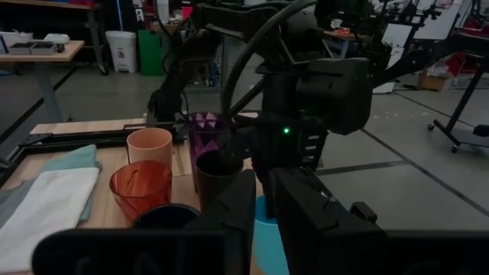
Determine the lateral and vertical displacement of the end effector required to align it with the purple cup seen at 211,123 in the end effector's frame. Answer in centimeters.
8.1 centimeters left / 8.3 centimeters down
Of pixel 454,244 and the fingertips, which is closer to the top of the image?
the fingertips
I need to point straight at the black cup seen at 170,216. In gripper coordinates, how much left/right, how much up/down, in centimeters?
12.2 centimeters left / 17.6 centimeters down
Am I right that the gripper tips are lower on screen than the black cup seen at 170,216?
no
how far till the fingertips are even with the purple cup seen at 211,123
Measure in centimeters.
~37.9 centimeters
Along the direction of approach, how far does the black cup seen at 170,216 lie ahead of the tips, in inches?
~8.2 inches
